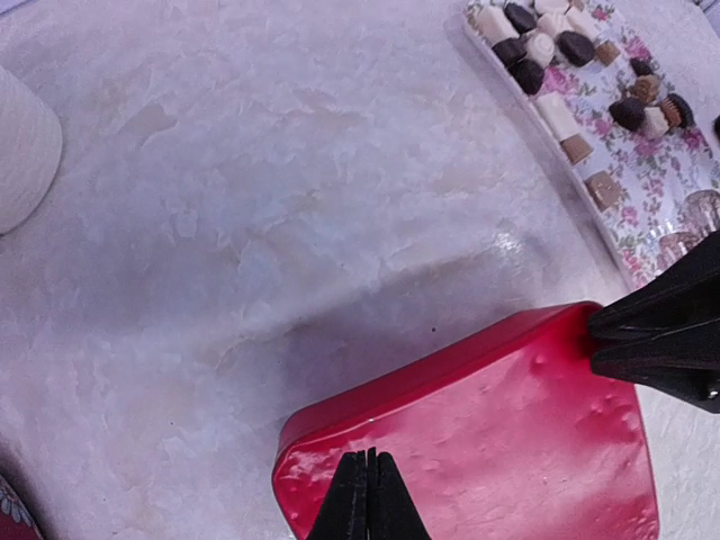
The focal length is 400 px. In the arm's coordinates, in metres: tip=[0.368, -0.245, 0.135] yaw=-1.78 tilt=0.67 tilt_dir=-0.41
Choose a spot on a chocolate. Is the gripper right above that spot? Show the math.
Chocolate: pixel (578, 50)
Spot straight below the gripper: (343, 426)
Error right in the image ≈ 0.201 m
Error up in the image ≈ 0.260 m
Image right, in the arm's axes = (cos(yaw), sin(yaw)) = (cos(-1.78), sin(-1.78)) = (-0.208, -0.978)
Image up, in the arm's axes = (-sin(yaw), cos(yaw)) = (0.978, -0.208)
Move = error right · image right + error up · image up = 0.201 · (-0.208, -0.978) + 0.260 · (0.978, -0.208) = (0.212, -0.251) m
Goal = tip + move = (0.368, -0.245) + (0.212, -0.251) = (0.580, -0.496) m
Length of the move = √(0.212² + (-0.251)²) = 0.329 m
Lined up (within 0.02 m)? 0.329 ≥ 0.02, so no
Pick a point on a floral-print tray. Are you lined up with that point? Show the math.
Floral-print tray: pixel (666, 210)
Spot straight below the gripper: (343, 426)
Error right in the image ≈ 0.282 m
Error up in the image ≈ 0.128 m
Image right, in the arm's axes = (cos(yaw), sin(yaw)) = (cos(-1.78), sin(-1.78)) = (-0.208, -0.978)
Image up, in the arm's axes = (-sin(yaw), cos(yaw)) = (0.978, -0.208)
Move = error right · image right + error up · image up = 0.282 · (-0.208, -0.978) + 0.128 · (0.978, -0.208) = (0.067, -0.302) m
Goal = tip + move = (0.368, -0.245) + (0.067, -0.302) = (0.435, -0.547) m
Length of the move = √(0.067² + (-0.302)²) = 0.309 m
Lined up (within 0.02 m)? 0.309 ≥ 0.02, so no
